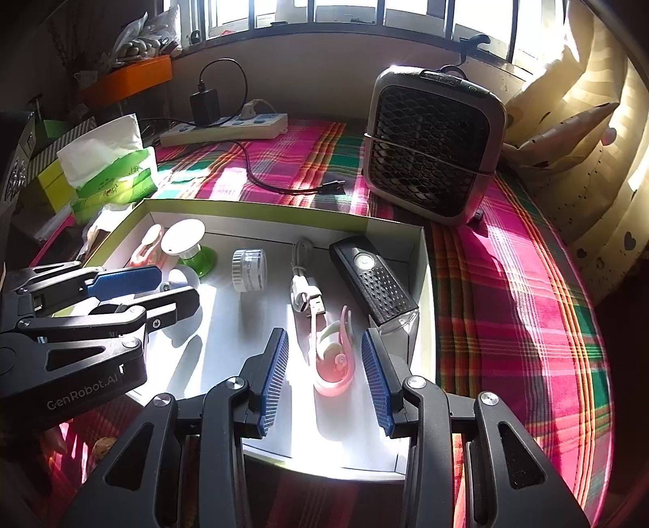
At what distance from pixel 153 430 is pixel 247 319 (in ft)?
0.334

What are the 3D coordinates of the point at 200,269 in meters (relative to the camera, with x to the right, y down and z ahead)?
(-0.089, -0.002, 0.168)

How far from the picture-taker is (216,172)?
279 millimetres

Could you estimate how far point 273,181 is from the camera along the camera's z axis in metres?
0.258

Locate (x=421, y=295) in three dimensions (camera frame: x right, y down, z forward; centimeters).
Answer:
(5.6, 1.3, 13.4)

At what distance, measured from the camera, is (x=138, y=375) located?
0.070m

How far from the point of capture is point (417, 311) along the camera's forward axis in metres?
0.132

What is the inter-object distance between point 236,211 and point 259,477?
175 millimetres

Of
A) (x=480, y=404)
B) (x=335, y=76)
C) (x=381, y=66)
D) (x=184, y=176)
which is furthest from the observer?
(x=335, y=76)

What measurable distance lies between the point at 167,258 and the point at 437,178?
23.3 cm

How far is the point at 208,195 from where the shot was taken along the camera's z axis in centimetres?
24.0

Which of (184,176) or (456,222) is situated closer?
(456,222)

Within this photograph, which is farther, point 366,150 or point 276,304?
point 366,150

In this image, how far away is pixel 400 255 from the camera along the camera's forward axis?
6.87 inches

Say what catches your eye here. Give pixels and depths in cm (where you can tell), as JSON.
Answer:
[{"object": "power strip", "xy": [223, 128], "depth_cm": 34.5}, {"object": "pink clip", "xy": [335, 358], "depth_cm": 12.0}, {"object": "round white cap", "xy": [248, 270], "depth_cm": 14.3}, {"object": "white USB cable", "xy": [306, 293]}, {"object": "small grey fan heater", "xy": [434, 142], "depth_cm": 16.4}, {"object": "green tissue pack", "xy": [116, 175]}]

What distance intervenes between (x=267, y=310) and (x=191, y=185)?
0.204 metres

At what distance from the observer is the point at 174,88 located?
43.3 cm

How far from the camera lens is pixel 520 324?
0.146m
